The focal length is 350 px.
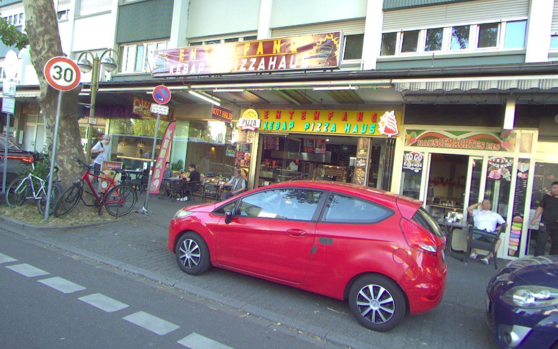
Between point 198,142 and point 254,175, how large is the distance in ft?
11.7

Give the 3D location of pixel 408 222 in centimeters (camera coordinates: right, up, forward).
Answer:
(138, -49, 386)

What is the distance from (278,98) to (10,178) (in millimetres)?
7141

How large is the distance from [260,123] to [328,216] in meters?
7.35

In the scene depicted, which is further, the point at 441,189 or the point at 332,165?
the point at 332,165

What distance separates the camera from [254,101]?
11.1 m

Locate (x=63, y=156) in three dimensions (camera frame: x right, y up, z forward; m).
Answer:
(-4.36, 0.34, 6.97)

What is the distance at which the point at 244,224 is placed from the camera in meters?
4.46

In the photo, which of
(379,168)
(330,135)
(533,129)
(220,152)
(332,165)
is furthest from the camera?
(332,165)

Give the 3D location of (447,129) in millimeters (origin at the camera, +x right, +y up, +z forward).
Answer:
(4098, 1059, 8806)

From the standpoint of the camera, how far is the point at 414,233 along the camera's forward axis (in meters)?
3.81

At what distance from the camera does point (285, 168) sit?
680 inches

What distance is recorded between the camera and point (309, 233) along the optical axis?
408 cm

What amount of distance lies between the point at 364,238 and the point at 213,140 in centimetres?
929

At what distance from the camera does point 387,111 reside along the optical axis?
9440mm

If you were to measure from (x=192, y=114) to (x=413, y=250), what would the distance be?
10344 millimetres

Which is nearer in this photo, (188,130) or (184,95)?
(184,95)

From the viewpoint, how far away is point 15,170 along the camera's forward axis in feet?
24.2

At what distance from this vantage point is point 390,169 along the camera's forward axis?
31.3 feet

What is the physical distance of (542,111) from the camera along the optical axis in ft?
26.1

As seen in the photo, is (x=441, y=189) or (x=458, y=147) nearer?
(x=458, y=147)

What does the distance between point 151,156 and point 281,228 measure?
17.1m

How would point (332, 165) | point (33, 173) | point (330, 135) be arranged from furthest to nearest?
point (332, 165) → point (330, 135) → point (33, 173)
